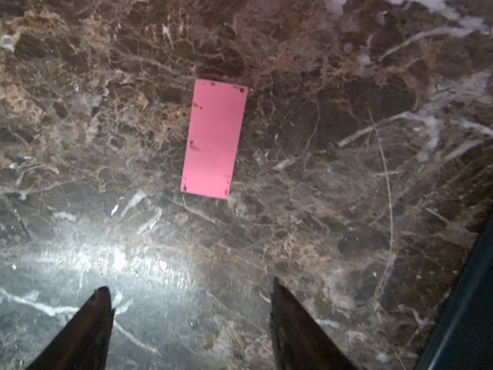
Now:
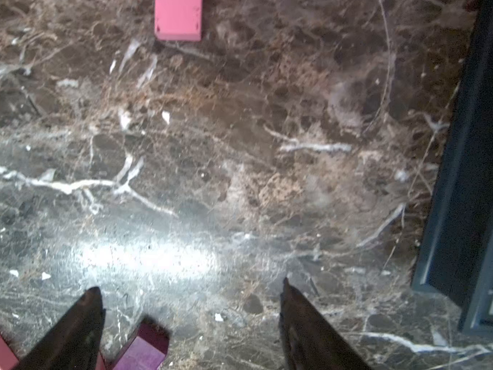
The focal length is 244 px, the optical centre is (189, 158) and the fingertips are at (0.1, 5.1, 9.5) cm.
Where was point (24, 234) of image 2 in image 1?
out of view
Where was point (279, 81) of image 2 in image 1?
[280, 256]
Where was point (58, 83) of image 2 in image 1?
[55, 214]
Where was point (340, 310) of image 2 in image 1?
out of view
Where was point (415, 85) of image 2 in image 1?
[409, 284]
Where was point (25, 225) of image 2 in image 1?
[1, 336]
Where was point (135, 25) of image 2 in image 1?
[143, 177]
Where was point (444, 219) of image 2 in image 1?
out of view
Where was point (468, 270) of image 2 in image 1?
out of view
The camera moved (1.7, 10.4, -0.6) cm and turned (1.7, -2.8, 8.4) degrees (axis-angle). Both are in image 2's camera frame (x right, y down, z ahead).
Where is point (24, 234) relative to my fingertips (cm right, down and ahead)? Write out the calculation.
Same point in image 1: out of view, so can't triangulate
Estimated depth ≈ 20.2 cm
Right of the camera ≈ -13.7 cm
Down from the camera ≈ 5.9 cm
Offset = (right, down, depth) - fingertips = (-13.7, 5.9, 20.2) - (0.1, 5.1, 9.5) = (-13.8, 0.8, 10.7) cm
Would closing now pinch that exact spot? no
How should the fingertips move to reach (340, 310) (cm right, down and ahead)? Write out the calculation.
Same point in image 1: out of view, so can't triangulate
Estimated depth ≈ 19.1 cm
Right of the camera ≈ 11.9 cm
Down from the camera ≈ 11.1 cm
Offset = (right, down, depth) - fingertips = (11.9, 11.1, 19.1) - (0.1, 5.1, 9.5) = (11.8, 6.0, 9.6) cm
Would closing now pinch that exact spot? no
